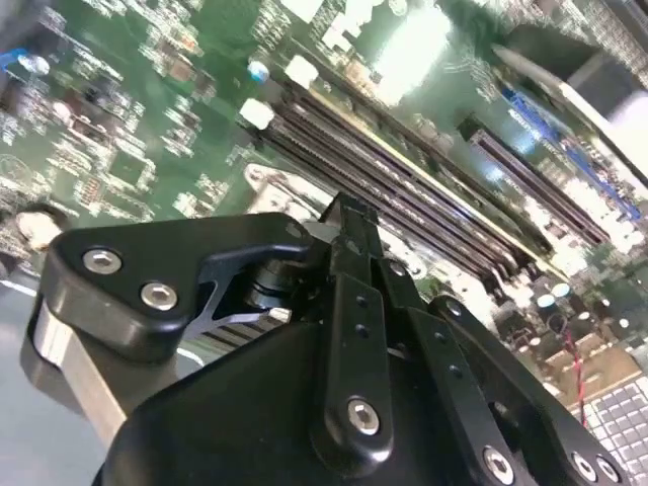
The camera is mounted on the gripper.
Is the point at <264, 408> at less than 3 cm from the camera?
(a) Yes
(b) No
b
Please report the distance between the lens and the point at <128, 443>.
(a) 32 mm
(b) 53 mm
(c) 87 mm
b
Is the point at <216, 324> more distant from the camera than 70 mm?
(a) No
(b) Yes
b
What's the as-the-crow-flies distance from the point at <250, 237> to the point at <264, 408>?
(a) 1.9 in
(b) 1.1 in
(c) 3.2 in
a
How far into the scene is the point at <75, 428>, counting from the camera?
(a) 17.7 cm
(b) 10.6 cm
a
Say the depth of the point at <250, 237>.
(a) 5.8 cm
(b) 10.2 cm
b
